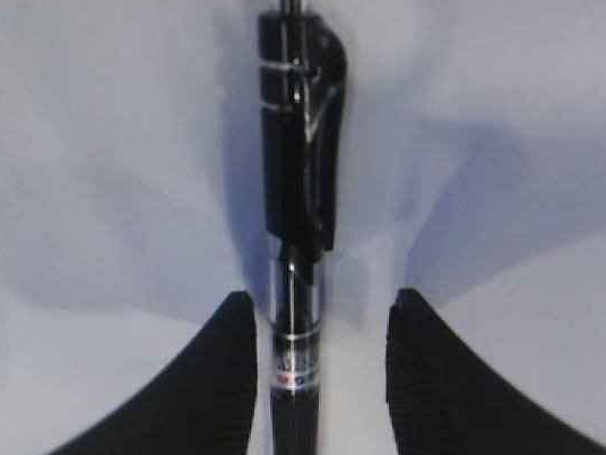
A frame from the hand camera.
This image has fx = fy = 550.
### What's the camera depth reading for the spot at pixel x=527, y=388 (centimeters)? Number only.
14.1

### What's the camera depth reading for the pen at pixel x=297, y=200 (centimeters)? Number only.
11.1

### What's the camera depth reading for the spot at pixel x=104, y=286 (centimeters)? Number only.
13.3

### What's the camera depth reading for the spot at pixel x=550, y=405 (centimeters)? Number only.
14.4

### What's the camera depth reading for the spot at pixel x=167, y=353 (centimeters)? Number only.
14.2

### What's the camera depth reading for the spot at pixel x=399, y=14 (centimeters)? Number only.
10.0

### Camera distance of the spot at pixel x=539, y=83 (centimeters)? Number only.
10.4

